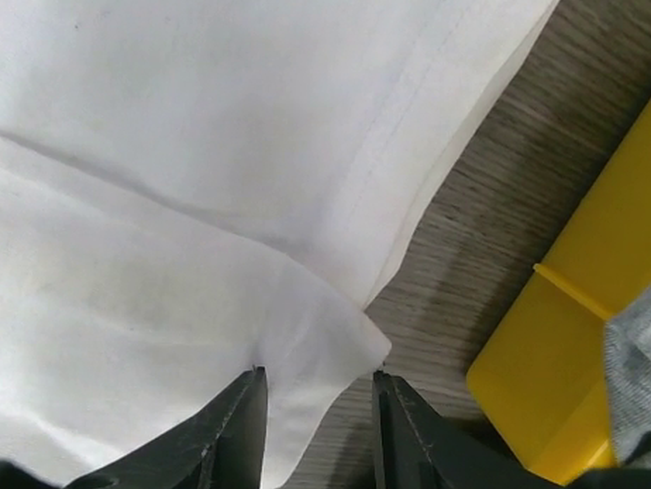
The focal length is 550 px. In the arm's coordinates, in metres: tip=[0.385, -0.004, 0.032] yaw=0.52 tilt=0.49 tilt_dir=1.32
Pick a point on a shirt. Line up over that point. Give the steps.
Shirt: at (323, 327)
Where the gripper would land: (309, 367)
Offset right in the image ~ 0.005 m
Offset up in the image ~ 0.012 m
Image right, in the arm's axes = (cos(yaw), sin(yaw)) = (cos(0.52), sin(0.52)) = (0.868, 0.497)
Image up, in the arm's axes = (-sin(yaw), cos(yaw)) = (-0.497, 0.868)
Move = offset right * image right + offset up * image up = 0.005 * (0.868, 0.497) + 0.012 * (-0.497, 0.868) = (-0.002, 0.013) m
Target = tip + move = (0.385, -0.004) + (-0.002, 0.013) = (0.383, 0.009) m
Length of the move = sqrt((-0.002)**2 + 0.013**2) = 0.013 m
Already lined up (within 0.02 m)? 0.013 < 0.02, so yes
